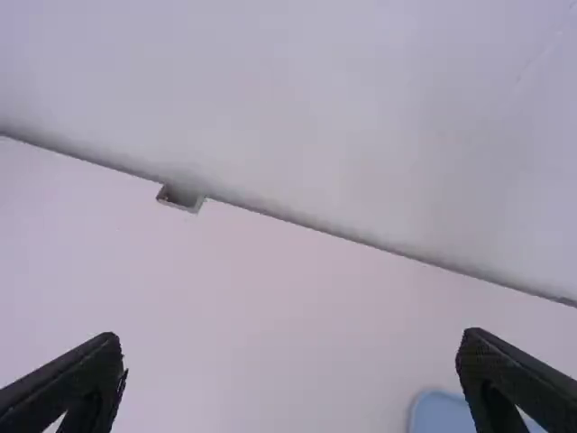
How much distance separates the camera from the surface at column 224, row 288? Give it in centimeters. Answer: 44.4cm
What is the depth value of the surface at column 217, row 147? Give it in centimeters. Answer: 46.1cm
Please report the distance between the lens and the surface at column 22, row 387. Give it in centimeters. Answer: 6.5cm
